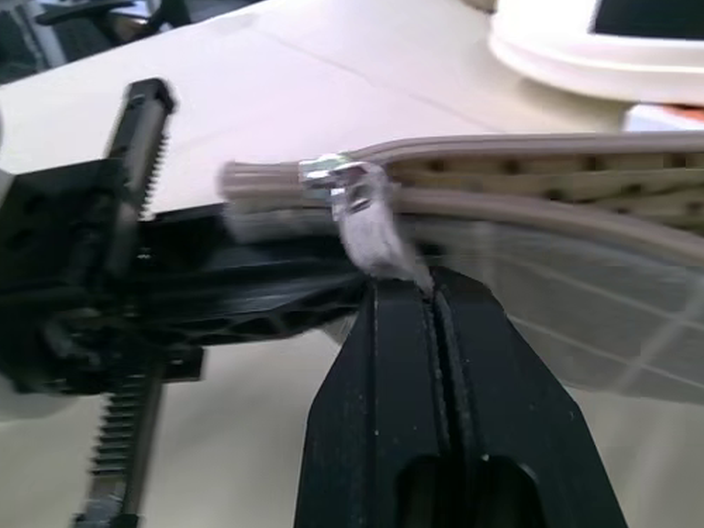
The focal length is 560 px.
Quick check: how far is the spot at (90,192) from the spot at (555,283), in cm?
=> About 10.2 cm.
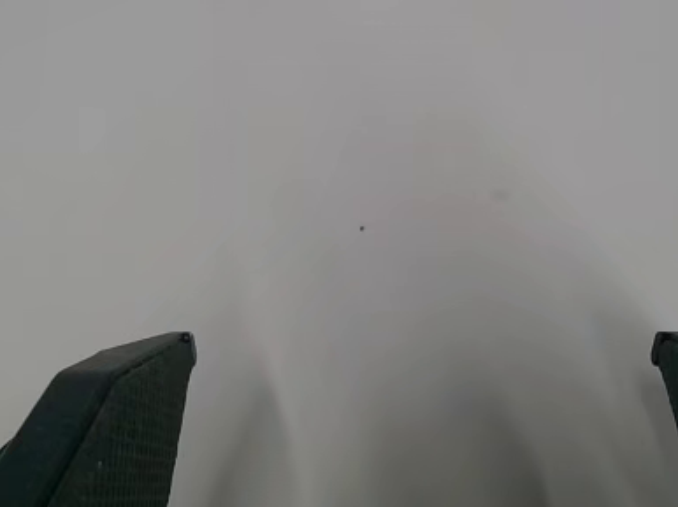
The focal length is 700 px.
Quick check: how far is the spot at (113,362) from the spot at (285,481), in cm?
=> About 5.0 cm.
